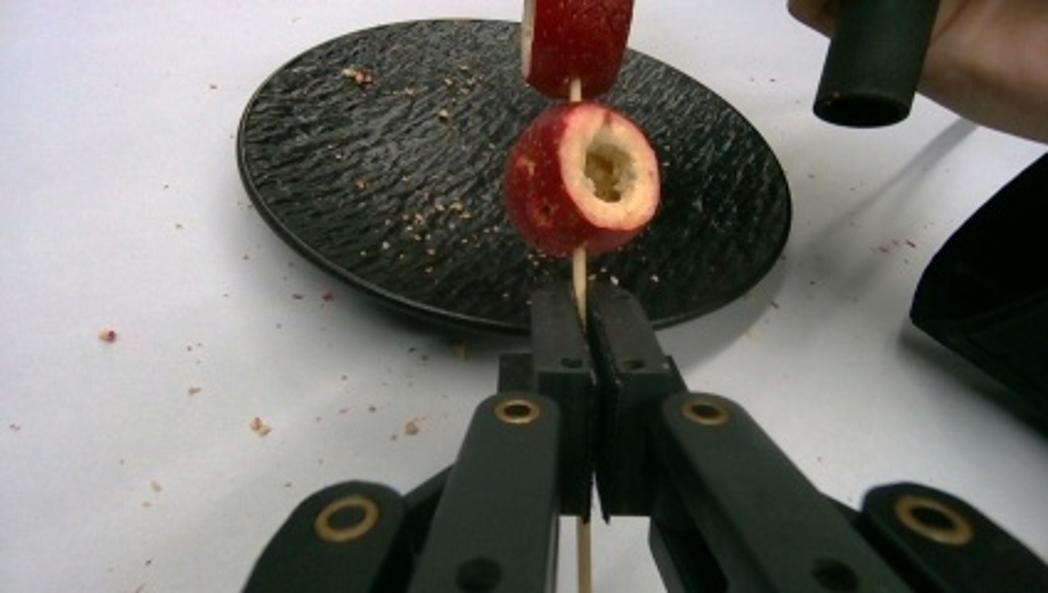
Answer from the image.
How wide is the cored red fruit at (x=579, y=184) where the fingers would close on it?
2.7 centimeters
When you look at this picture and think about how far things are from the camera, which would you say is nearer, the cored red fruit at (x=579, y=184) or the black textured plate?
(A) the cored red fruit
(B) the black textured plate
(A)
